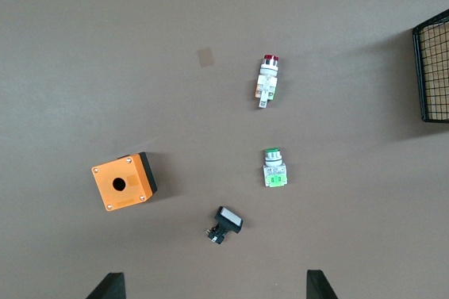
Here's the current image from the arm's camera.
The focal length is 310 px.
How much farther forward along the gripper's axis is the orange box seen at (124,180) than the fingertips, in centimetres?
32.7 centimetres.
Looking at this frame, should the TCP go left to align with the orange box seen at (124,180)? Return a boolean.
True
